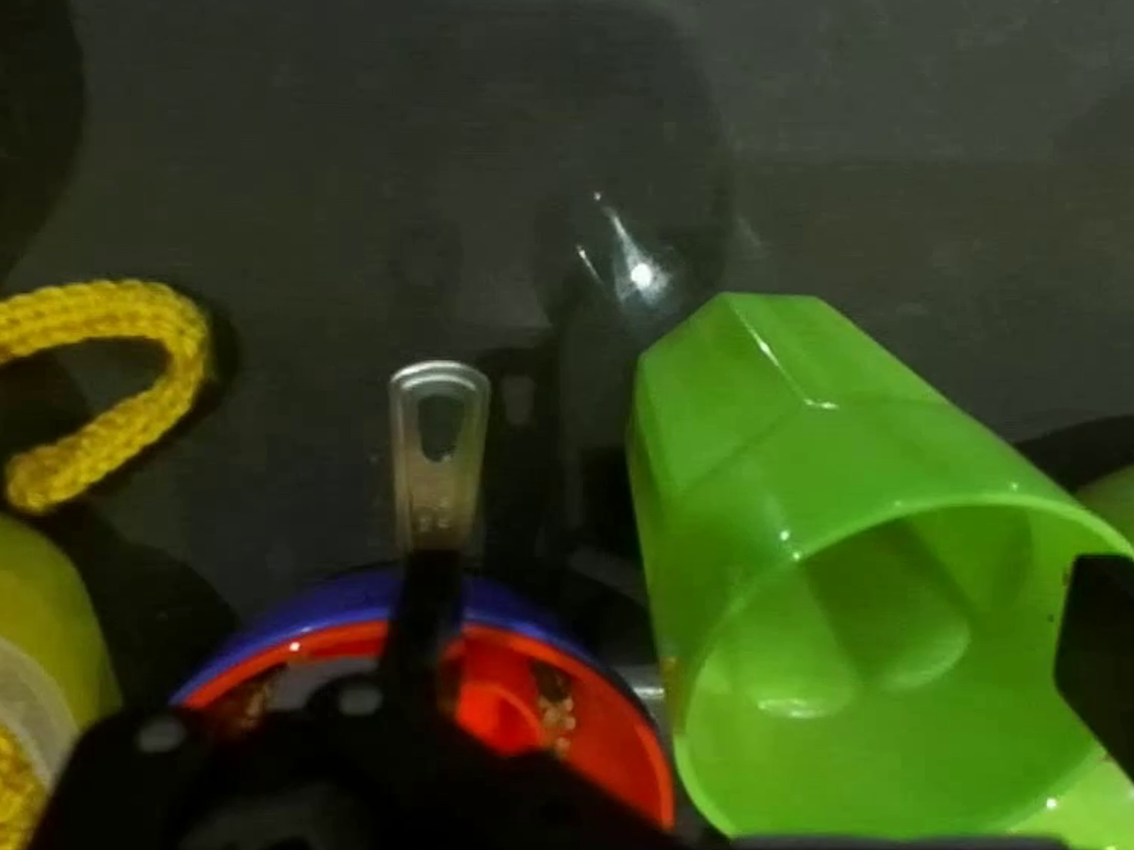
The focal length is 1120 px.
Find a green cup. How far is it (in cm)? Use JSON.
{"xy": [867, 600], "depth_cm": 26.0}
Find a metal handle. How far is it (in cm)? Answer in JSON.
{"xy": [440, 386], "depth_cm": 22.6}
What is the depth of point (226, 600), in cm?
30.2
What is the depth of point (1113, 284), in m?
0.285
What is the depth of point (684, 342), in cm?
26.4
